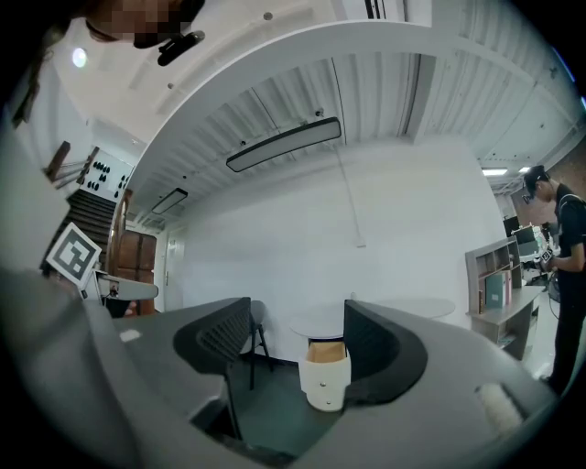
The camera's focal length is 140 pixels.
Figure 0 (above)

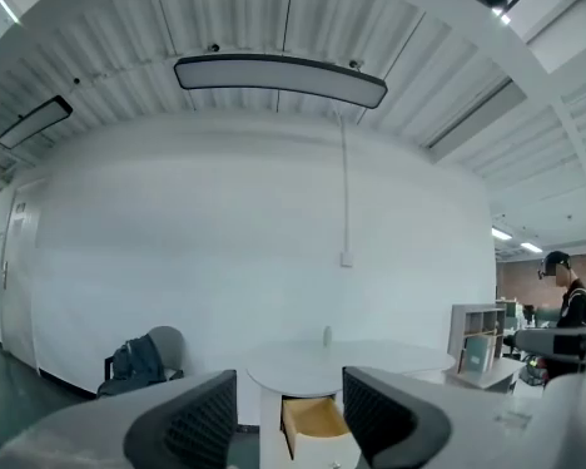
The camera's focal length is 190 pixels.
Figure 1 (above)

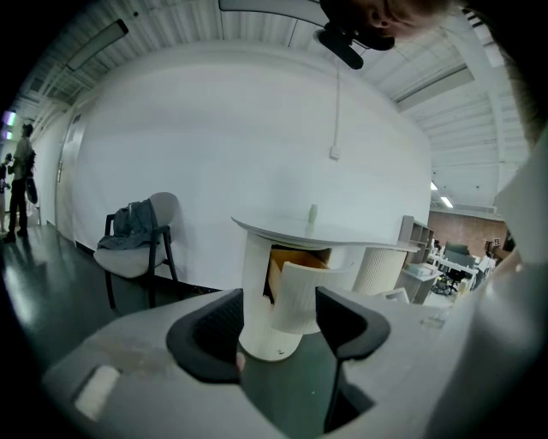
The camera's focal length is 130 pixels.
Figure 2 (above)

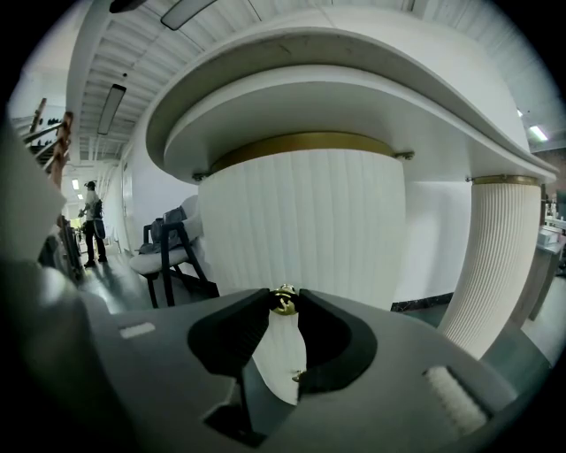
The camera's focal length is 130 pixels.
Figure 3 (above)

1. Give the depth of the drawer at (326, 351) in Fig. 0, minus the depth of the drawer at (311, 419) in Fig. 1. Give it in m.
0.17 m
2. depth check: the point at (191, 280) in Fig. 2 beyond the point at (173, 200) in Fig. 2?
yes
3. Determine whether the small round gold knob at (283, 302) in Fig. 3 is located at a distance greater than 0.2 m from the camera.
no
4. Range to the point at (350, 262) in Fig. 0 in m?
about 1.24 m
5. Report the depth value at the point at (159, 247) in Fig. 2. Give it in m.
about 0.62 m
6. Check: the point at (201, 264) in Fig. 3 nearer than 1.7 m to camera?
yes
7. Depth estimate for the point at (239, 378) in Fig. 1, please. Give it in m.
about 0.98 m
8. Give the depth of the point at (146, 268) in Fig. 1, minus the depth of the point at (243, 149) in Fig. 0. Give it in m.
-0.41 m
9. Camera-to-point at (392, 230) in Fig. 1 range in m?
about 1.41 m
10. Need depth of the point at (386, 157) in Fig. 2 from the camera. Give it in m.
about 1.01 m
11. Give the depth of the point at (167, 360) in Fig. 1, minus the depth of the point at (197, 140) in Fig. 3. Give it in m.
0.78 m
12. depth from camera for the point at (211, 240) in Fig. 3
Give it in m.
about 0.13 m
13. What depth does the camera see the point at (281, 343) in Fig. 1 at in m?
about 1.06 m
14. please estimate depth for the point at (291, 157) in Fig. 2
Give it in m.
about 0.87 m
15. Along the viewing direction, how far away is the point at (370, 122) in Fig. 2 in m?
about 0.93 m
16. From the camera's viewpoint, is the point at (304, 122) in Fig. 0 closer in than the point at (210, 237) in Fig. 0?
yes
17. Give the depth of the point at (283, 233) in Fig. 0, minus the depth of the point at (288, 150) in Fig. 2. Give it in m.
0.70 m
